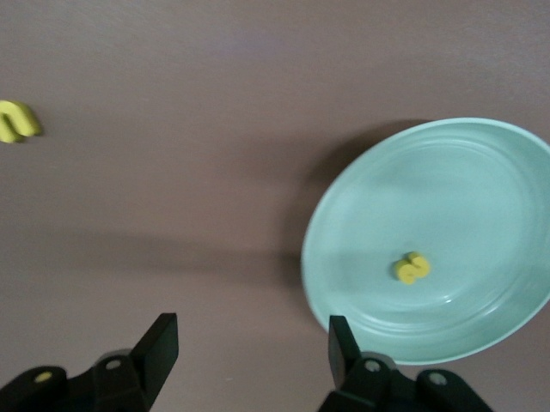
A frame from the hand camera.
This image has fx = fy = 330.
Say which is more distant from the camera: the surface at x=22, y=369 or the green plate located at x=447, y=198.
the surface at x=22, y=369
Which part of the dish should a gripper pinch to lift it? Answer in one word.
Rim
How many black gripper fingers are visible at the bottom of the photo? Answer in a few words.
Two gripper fingers
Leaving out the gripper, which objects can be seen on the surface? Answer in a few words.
A plate and yellow letter-like pieces
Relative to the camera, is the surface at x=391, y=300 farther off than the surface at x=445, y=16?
yes
